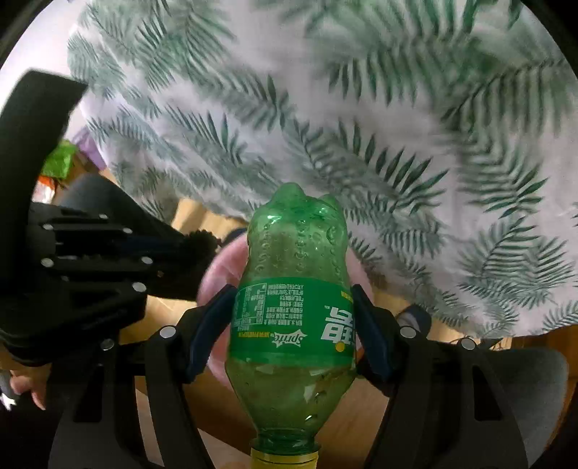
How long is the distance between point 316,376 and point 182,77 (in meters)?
0.236

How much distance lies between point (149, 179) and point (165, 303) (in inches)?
16.51

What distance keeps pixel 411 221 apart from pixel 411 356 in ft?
0.566

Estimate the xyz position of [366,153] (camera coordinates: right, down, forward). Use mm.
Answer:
(60, -62, 153)

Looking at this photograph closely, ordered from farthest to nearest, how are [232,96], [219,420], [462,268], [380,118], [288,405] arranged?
[219,420]
[462,268]
[232,96]
[380,118]
[288,405]

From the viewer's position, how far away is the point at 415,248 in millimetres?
225

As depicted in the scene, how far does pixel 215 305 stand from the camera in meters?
0.092

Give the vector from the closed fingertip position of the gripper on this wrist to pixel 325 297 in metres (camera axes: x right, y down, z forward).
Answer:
(0.014, -0.012, -0.043)

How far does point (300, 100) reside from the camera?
0.437 ft

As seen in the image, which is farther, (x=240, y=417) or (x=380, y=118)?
(x=240, y=417)

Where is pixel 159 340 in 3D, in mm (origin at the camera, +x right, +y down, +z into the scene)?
(-48, 39, 66)

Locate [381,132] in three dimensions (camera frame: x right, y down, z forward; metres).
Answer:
(0.061, -0.068, 0.125)

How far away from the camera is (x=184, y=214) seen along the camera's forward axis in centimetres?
76.0

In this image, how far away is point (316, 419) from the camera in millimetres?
64

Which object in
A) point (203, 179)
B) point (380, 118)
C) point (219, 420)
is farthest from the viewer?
point (219, 420)

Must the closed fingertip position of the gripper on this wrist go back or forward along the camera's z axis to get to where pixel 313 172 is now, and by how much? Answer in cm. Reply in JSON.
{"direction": "forward", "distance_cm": 9.2}

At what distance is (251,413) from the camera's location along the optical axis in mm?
65

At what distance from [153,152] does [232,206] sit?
221 mm

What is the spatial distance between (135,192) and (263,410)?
0.520m

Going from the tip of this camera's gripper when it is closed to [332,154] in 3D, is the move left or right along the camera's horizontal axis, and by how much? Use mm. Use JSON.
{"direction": "right", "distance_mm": 37}

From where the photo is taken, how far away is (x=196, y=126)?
0.711 feet

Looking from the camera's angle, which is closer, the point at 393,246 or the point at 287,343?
the point at 287,343

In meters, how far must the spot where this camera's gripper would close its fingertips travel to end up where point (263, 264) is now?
0.041

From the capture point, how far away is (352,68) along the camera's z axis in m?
0.091

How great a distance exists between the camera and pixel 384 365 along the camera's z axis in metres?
0.062

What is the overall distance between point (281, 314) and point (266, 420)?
0.044 meters
